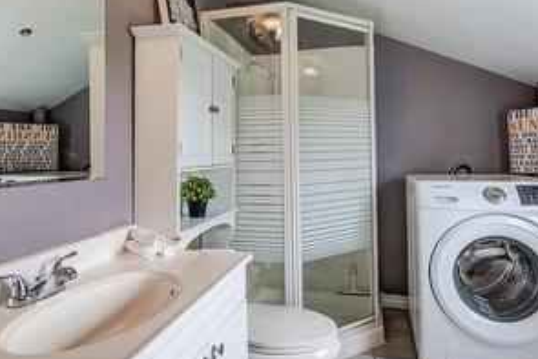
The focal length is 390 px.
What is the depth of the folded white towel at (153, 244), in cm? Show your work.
Opposite edges: (127, 233), (176, 252)
Physical size ≈ 19.3 cm
Size in pixels = √((176 − 127)² + (252 − 233)²) = 53 px
Depth = focal length × physical size / size in pixels = 390 × 19.3 / 53 = 142.0 cm
